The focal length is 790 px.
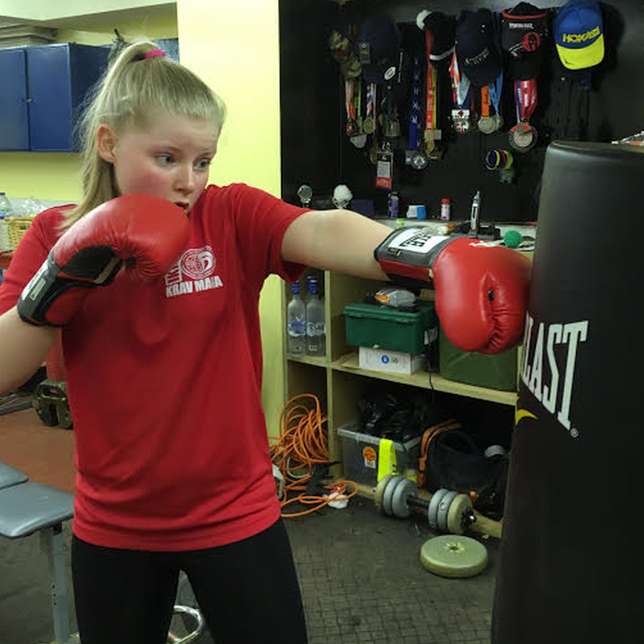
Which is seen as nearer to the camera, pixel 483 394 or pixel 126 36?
pixel 483 394

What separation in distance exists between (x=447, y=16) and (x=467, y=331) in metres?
2.69

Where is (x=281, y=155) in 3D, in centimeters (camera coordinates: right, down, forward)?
(-17, -71, 339)

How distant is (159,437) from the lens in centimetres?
128

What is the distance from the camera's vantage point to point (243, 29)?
3367mm

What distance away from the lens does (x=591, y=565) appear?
28.5 inches

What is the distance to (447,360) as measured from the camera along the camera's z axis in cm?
314

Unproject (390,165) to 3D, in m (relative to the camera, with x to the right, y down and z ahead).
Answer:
(0.32, -0.72, 3.63)

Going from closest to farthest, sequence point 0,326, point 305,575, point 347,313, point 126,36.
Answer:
point 0,326 < point 305,575 < point 347,313 < point 126,36

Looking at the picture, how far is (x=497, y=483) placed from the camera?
3.07 metres

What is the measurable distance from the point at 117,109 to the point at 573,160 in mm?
770

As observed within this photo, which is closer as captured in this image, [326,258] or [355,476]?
[326,258]

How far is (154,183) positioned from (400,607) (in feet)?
5.97

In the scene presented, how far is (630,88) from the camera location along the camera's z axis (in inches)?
116

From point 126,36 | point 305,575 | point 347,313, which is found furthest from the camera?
point 126,36

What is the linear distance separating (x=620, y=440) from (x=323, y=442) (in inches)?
117

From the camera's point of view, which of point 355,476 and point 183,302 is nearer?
point 183,302

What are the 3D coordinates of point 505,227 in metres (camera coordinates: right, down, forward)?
(0.76, -0.39, 3.30)

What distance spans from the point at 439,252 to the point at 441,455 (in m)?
2.28

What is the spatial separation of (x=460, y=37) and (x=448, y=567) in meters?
2.00

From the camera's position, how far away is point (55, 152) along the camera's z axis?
5195 mm

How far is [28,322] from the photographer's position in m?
1.20

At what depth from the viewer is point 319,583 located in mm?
2709
